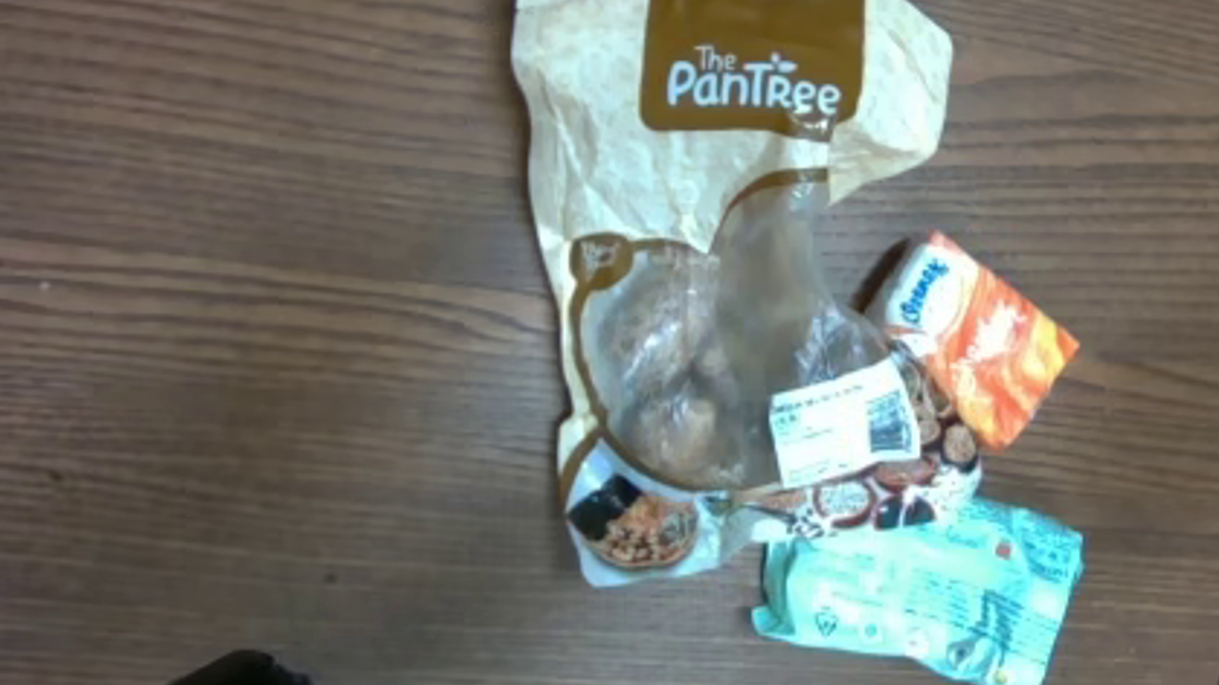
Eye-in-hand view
How far is the orange packet from me, looking through this camera?
A: 75.1 cm B: 35.0 cm
=> B
What's the real length of the white barcode label at pixel 843,422, longest dimension?
A: 21.6 cm B: 2.1 cm C: 4.6 cm D: 10.0 cm
=> C
narrower than 4.8 cm, the white barcode label at pixel 843,422?
A: Yes B: No
=> A
